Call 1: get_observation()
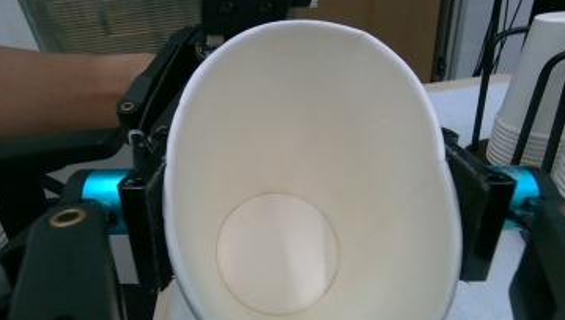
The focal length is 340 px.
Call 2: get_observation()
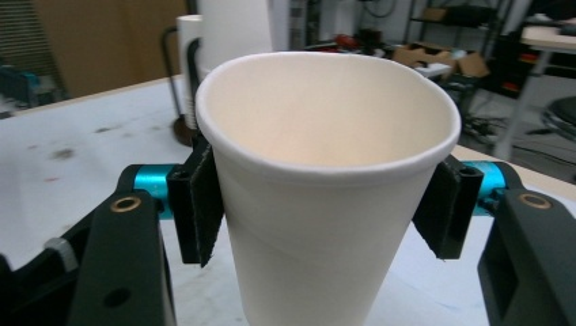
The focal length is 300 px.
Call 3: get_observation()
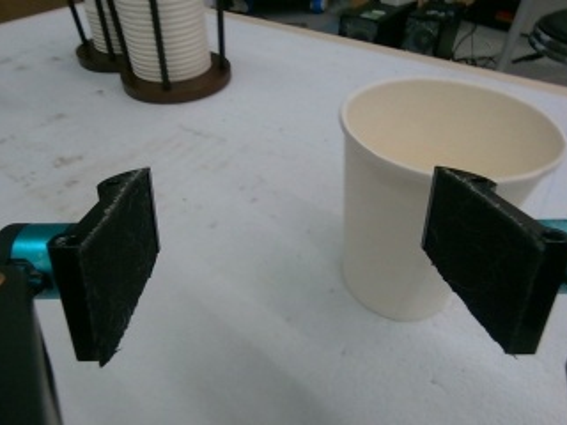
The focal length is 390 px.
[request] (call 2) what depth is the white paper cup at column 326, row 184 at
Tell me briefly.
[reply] Roughly 5.4 cm.
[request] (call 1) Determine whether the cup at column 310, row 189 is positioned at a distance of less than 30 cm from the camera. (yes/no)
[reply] Yes.
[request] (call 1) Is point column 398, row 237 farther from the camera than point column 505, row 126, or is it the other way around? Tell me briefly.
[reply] I'd go with point column 505, row 126.
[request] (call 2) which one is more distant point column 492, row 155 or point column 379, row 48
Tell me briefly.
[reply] It's point column 379, row 48.
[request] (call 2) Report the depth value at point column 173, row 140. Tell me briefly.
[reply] Roughly 38.8 cm from the viewpoint.
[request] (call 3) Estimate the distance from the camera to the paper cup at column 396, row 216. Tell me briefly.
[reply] It's about 14.0 cm away.
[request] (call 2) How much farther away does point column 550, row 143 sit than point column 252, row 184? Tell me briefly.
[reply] 162.5 cm, approximately.
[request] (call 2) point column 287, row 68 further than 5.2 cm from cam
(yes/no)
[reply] Yes.
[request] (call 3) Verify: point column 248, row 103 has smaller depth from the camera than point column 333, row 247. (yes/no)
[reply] No.
